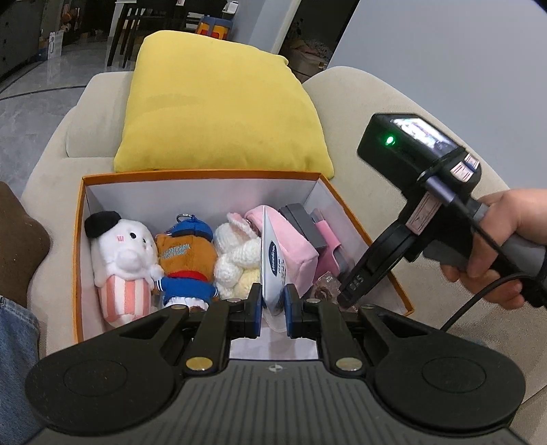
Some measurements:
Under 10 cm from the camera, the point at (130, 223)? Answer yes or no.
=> no
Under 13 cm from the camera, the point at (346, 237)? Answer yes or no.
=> no
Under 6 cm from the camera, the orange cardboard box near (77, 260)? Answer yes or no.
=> no
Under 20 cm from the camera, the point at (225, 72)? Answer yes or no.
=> no
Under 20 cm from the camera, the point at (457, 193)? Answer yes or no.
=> yes
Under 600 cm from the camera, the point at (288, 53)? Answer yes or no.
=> yes
